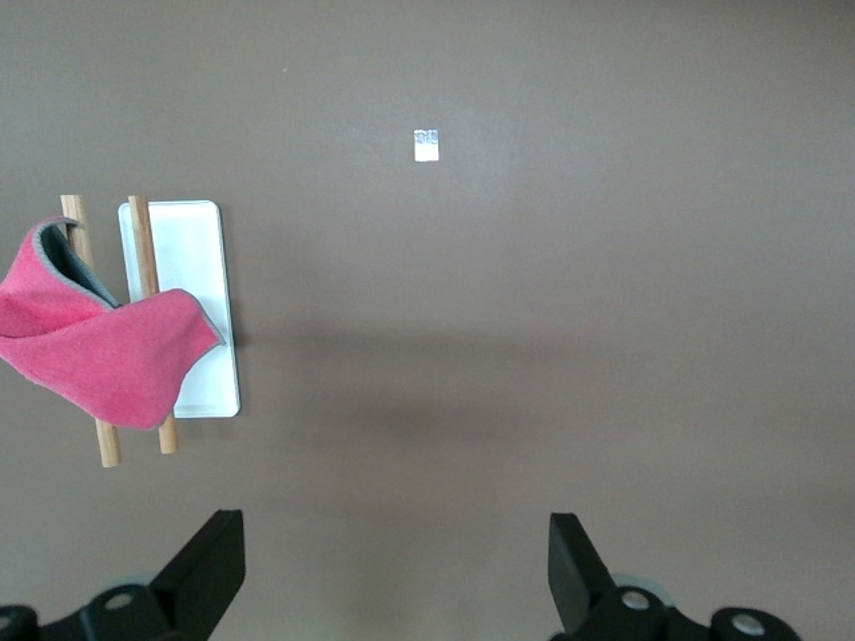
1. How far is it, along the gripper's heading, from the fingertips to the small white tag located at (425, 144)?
0.389 m.
